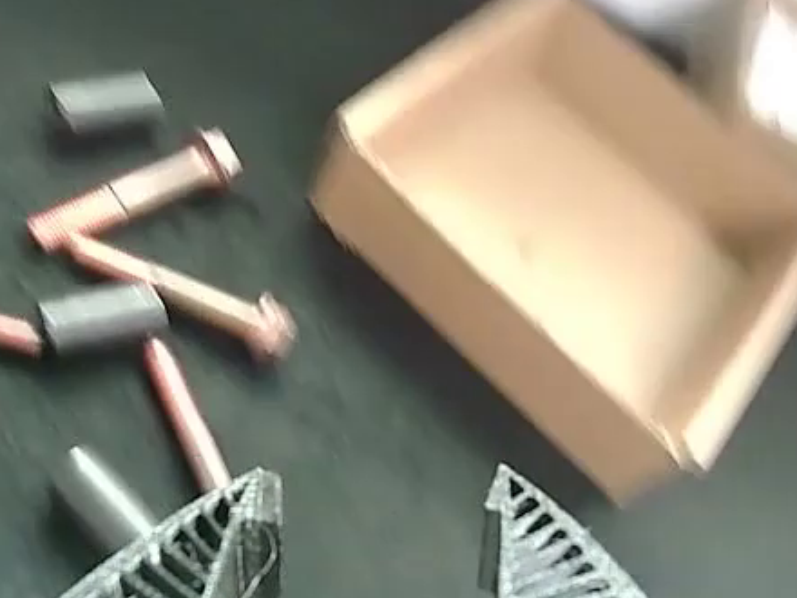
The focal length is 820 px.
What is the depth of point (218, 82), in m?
0.329
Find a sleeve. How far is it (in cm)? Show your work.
Position in the image: (98, 493)
Opposite edges: (77, 523), (122, 478)
Size in the image = sqrt((122 - 77)^2 + (523 - 478)^2) = 64 px
Physical size ≈ 1.6 cm
Distance from the camera = focal length * physical size / size in the image = 820 * 1.6 / 64 = 20.5 cm
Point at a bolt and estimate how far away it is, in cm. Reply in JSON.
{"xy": [183, 414], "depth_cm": 24.4}
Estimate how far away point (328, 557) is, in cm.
24.6
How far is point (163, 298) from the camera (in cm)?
26.6
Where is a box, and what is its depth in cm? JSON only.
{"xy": [587, 245], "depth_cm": 34.3}
